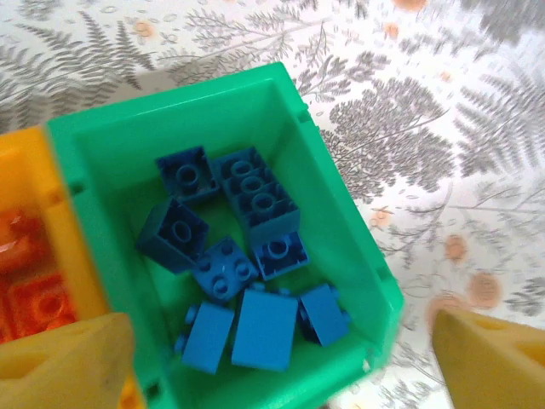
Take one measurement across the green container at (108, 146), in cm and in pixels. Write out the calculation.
Real span ≈ 11.7 cm
Opposite edges: (107, 292), (351, 199)
Span in pixels = sqrt((351 - 107)^2 + (292 - 199)^2) = 261 px
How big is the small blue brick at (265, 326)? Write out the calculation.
Real span ≈ 4.0 cm
Opposite edges: (259, 368), (271, 293)
Span in pixels = sqrt((271 - 259)^2 + (368 - 293)^2) = 76 px
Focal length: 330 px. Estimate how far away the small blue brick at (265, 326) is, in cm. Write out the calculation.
Depth = focal length * real span / span in pixels = 330 * 4.0 / 76 = 17.4 cm
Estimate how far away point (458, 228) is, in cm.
26.8
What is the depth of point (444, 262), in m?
0.257
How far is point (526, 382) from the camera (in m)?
0.060
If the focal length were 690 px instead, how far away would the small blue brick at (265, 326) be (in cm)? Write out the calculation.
Depth = focal length * real span / span in pixels = 690 * 4.0 / 76 = 36.3 cm
